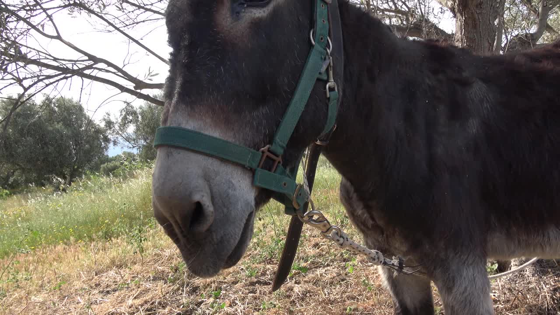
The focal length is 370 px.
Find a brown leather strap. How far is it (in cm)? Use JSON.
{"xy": [295, 224], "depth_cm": 53.6}
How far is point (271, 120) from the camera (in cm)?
36.3
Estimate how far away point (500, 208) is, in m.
0.450
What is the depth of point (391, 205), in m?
0.446
